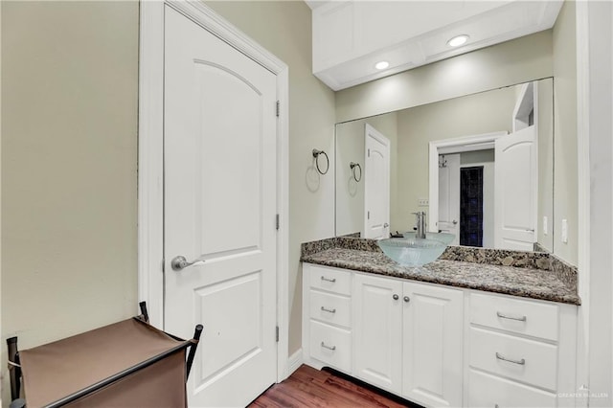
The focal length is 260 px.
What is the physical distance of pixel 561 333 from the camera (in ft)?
3.94

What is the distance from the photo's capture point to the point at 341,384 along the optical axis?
1.80 metres

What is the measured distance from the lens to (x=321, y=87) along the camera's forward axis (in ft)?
7.49

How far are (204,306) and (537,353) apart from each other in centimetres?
165

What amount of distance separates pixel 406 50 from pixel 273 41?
3.06 feet

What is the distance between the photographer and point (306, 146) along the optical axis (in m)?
2.09

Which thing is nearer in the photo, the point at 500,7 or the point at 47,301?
the point at 47,301

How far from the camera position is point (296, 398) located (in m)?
1.67

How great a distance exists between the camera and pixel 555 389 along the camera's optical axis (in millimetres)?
1210

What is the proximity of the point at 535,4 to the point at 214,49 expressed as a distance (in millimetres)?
1769

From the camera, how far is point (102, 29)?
1023 mm

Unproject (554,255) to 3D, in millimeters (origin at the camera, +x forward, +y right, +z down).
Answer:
(1547, 1466, 303)

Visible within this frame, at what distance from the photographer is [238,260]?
1.56 m

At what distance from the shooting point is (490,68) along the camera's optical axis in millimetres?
1774

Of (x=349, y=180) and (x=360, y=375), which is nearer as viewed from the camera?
(x=360, y=375)

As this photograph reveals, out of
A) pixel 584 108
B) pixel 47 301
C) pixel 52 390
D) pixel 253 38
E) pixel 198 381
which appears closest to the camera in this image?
pixel 52 390

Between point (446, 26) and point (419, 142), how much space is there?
0.78 metres

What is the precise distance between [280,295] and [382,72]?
192 cm

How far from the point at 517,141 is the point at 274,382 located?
232 centimetres

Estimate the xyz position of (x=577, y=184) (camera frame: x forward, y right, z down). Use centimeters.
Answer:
(121, 126, -9)

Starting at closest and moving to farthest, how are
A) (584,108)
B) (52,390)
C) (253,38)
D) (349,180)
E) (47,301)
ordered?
(52,390) < (47,301) < (584,108) < (253,38) < (349,180)

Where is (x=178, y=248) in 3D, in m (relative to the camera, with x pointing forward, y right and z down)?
(1.26, -0.62, 0.21)

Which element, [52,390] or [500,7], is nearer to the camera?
[52,390]
